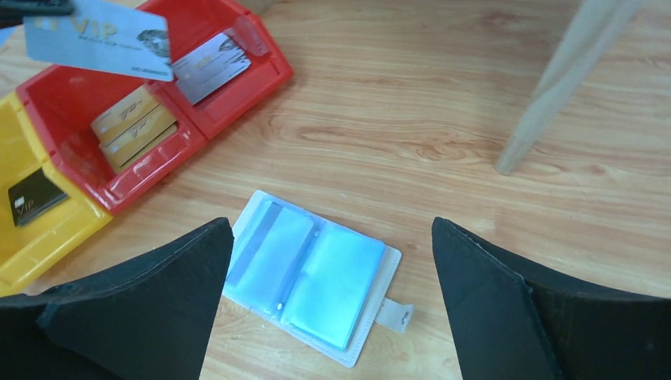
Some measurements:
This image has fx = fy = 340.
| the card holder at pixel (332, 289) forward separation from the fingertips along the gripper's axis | 0.037 m. |
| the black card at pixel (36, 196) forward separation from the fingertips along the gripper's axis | 0.159 m. |
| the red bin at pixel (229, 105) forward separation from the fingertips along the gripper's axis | 0.217 m. |
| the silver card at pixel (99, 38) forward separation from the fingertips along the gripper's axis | 0.148 m. |
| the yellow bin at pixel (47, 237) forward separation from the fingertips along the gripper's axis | 0.086 m. |
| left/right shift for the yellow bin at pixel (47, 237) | Left: 0.266 m. |
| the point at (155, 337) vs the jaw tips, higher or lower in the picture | Lower. |
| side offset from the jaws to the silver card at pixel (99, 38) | Left: 0.157 m. |
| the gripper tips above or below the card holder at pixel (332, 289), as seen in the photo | Above. |
